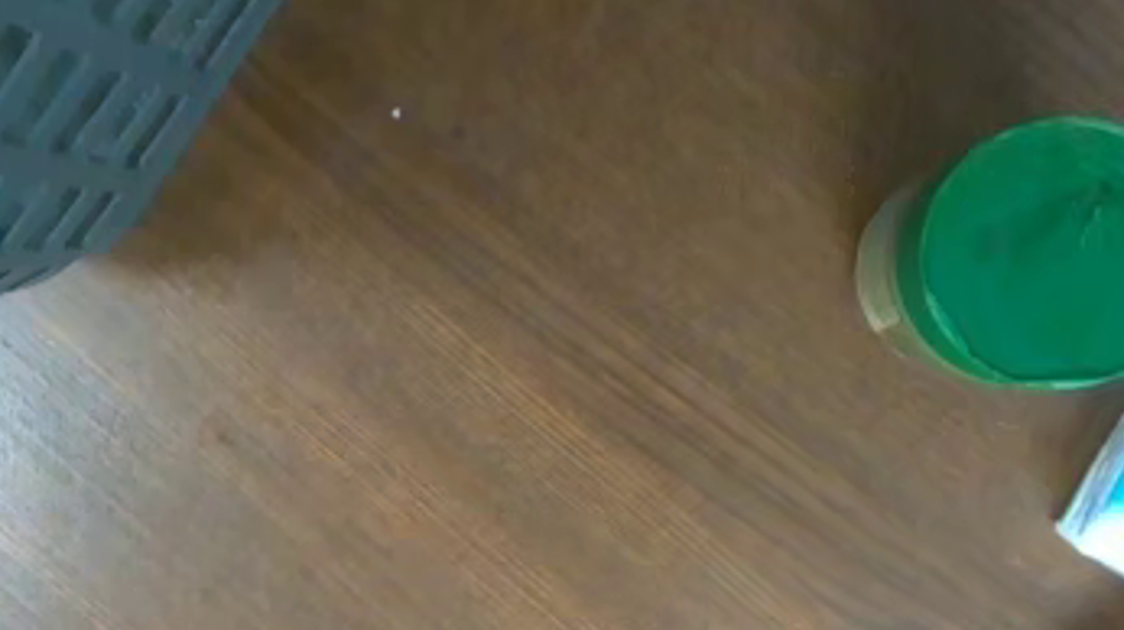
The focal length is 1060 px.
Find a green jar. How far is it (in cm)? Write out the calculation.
Location: (1031, 261)
Endpoints: (1033, 125), (1033, 388)
Span in pixels = 388 - 125 = 263 px
True span ~ 6.3 cm
Depth = focal length * true span / span in pixels = 1060 * 6.3 / 263 = 25.4 cm
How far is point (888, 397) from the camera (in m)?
0.340
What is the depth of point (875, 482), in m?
0.342
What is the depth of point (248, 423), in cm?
37.2
